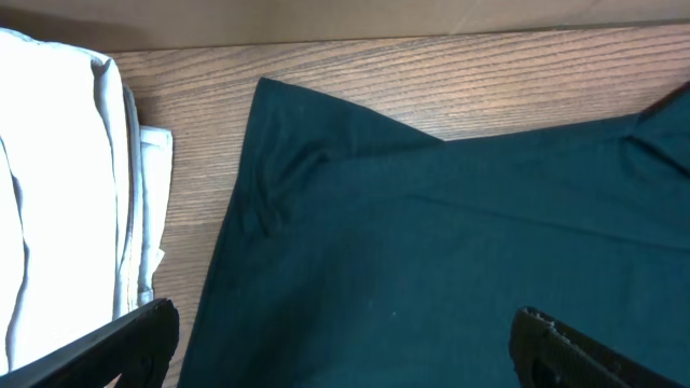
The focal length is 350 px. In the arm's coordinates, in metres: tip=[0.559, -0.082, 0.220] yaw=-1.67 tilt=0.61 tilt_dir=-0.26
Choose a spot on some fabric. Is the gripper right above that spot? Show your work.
Fabric: pixel (401, 233)
Going straight down, the gripper lands at: (316, 267)
Error right in the image ≈ 0.077 m
Error up in the image ≈ 0.032 m
Image right, in the arm's axes = (cos(yaw), sin(yaw)) = (cos(-1.67), sin(-1.67)) = (-0.099, -0.995)
Image up, in the arm's axes = (-sin(yaw), cos(yaw)) = (0.995, -0.099)
Move = error right × image right + error up × image up = 0.077 × (-0.099, -0.995) + 0.032 × (0.995, -0.099) = (0.024, -0.080) m
Target = tip + move = (0.559, -0.082) + (0.024, -0.080) = (0.583, -0.162) m
Length of the move = √(0.024² + (-0.080)²) = 0.084 m
Lined up (within 0.02 m)? 0.084 ≥ 0.02, so no
